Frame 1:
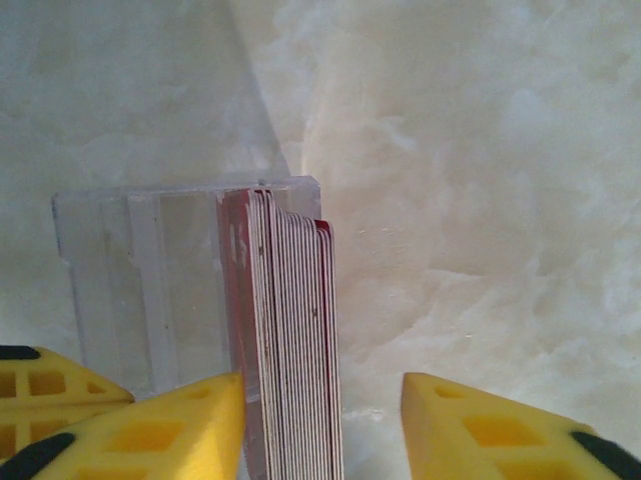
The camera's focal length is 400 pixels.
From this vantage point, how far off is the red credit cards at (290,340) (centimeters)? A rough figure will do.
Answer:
About 10 cm
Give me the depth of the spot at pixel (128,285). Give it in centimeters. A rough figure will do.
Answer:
About 19 cm
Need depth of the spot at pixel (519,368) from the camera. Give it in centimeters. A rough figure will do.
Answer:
About 17 cm
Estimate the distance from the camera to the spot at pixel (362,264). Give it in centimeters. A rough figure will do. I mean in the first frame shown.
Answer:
About 17 cm
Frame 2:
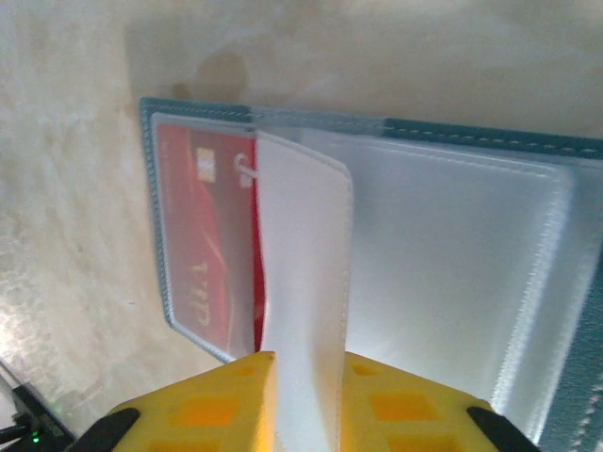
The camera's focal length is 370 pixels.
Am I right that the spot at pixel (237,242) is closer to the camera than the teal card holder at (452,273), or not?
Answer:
No
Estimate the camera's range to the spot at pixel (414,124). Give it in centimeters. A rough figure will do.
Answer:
About 9 cm
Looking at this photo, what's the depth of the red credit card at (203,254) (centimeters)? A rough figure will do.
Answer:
About 15 cm
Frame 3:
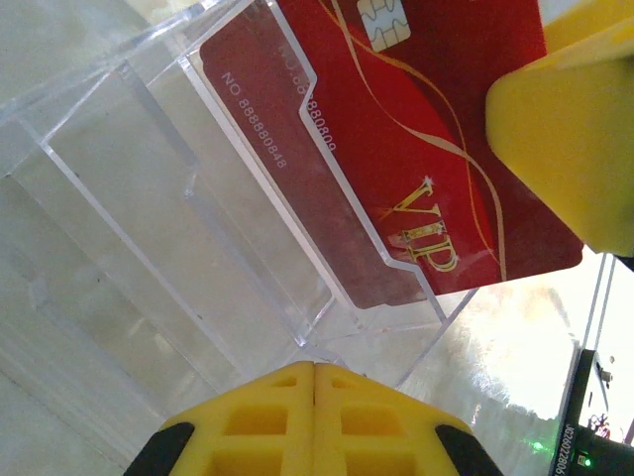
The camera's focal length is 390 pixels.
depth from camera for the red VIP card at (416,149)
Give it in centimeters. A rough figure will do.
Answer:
About 9 cm
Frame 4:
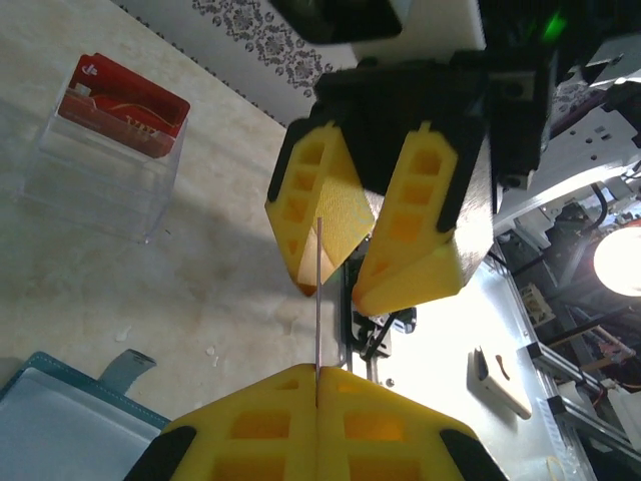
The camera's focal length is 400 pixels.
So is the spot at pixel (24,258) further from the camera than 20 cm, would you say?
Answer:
Yes
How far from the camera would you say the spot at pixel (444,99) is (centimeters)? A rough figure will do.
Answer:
About 13 cm
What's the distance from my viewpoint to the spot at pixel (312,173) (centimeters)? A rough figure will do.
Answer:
About 15 cm
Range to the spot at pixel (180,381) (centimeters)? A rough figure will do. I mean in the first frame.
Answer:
About 19 cm
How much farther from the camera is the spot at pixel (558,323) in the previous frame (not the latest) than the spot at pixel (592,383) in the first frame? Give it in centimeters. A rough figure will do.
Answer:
16 cm
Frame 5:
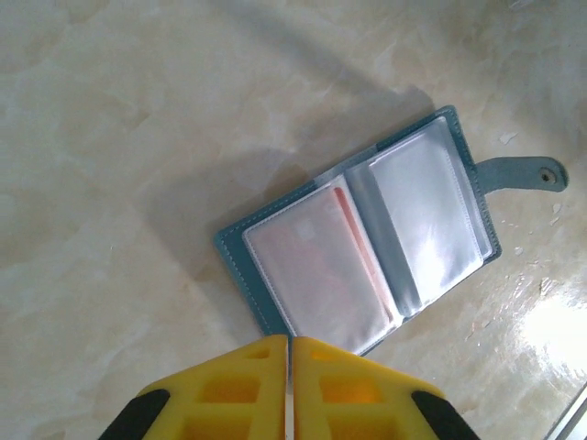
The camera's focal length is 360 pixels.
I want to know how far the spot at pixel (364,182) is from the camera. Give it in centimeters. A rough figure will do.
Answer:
About 20 cm
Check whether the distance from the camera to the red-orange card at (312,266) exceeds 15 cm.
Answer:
Yes
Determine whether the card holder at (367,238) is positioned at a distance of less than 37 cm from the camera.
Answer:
Yes
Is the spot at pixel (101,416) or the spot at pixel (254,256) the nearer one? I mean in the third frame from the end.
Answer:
The spot at pixel (101,416)
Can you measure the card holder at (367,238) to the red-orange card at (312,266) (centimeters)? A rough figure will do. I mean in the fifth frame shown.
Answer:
About 4 cm
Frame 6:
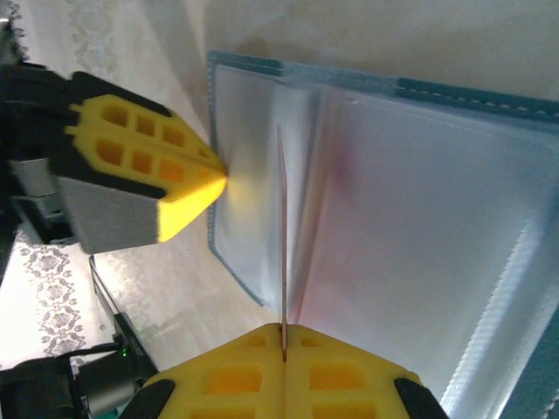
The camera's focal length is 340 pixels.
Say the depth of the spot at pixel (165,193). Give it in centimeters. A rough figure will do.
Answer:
About 13 cm
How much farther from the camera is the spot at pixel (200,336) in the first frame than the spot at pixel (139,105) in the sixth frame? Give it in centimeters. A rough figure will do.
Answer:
4 cm
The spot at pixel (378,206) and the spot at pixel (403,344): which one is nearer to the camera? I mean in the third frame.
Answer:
The spot at pixel (378,206)
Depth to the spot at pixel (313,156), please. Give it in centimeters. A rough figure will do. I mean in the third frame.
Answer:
About 10 cm
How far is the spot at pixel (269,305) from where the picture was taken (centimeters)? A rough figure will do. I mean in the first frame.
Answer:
About 9 cm
